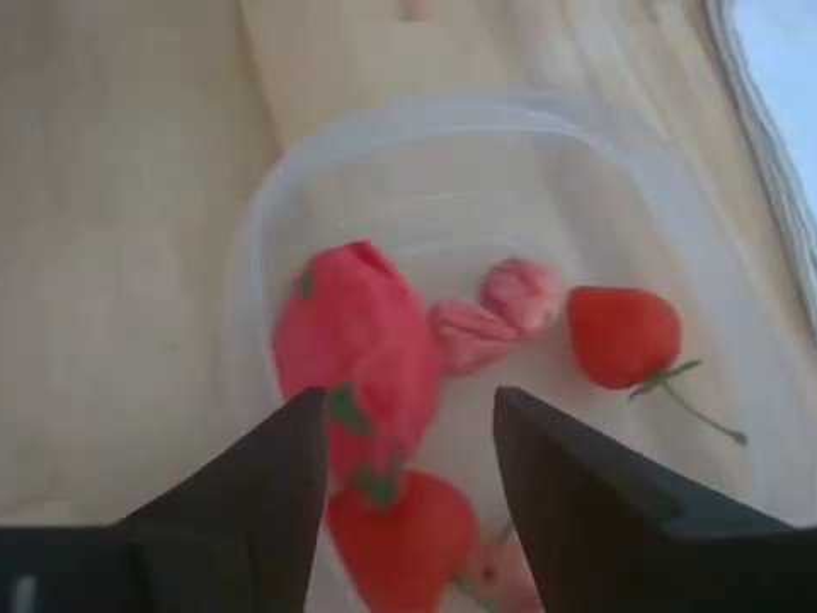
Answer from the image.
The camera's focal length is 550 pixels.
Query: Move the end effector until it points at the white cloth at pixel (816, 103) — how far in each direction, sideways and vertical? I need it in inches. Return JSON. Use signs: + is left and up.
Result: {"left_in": -9, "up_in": 2}
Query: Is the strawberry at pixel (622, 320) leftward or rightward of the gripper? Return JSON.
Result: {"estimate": "right"}
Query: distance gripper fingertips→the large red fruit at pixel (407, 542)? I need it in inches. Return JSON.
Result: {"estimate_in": 2}
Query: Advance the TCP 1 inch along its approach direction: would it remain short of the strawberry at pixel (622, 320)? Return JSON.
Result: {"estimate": true}
